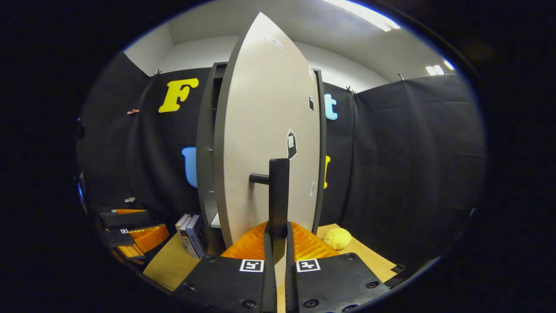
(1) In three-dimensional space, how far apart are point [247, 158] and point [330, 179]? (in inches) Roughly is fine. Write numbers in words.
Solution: thirty-nine inches
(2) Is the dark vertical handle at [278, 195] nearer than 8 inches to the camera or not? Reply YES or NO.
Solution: YES
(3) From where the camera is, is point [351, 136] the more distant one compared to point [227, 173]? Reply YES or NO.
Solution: YES
